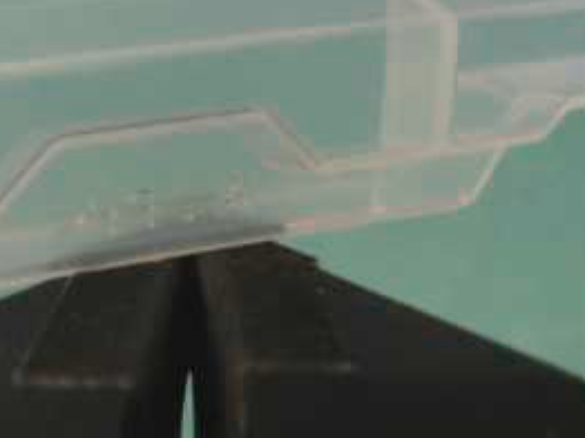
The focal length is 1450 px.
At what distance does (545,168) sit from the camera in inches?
15.18

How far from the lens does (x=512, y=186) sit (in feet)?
1.260

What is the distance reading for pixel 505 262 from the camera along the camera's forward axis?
0.391 m

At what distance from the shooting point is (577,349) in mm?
409

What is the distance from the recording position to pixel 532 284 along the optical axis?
39.7cm

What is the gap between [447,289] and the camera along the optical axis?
0.389 meters
